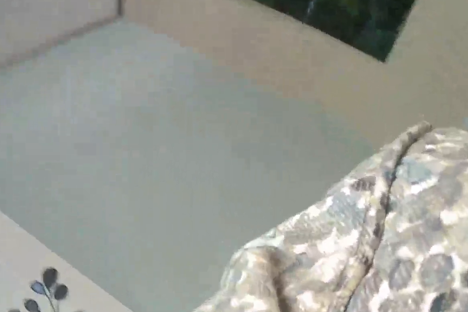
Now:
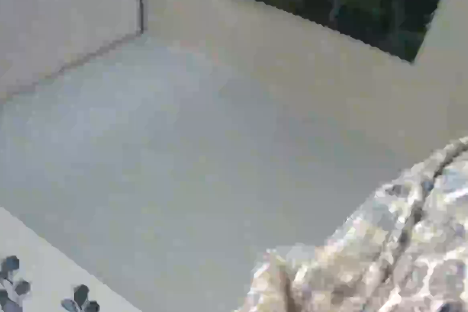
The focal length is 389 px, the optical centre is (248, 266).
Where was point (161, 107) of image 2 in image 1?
[136, 93]
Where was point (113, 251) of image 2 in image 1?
[83, 235]
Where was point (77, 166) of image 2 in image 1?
[48, 148]
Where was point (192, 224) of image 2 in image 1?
[163, 210]
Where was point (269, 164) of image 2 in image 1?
[242, 154]
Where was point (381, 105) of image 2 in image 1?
[353, 102]
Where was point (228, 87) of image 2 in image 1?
[204, 76]
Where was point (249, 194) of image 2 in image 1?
[221, 183]
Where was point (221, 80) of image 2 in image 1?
[197, 68]
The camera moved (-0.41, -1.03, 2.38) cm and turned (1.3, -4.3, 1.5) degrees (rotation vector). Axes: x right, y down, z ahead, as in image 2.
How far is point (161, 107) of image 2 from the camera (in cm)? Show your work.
Match in image 1: (136, 93)
Lens distortion: too large to triangulate
Depth by eye: about 150.2 cm
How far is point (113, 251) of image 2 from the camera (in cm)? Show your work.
Match in image 1: (83, 235)
Lens distortion: small
Without the rotation = (83, 235) rotated by (-1.3, 4.3, -1.5) degrees = (116, 248)
Disparity in x = 116 - 113 = 3 px, too small to triangulate
Depth by eye: about 107.8 cm
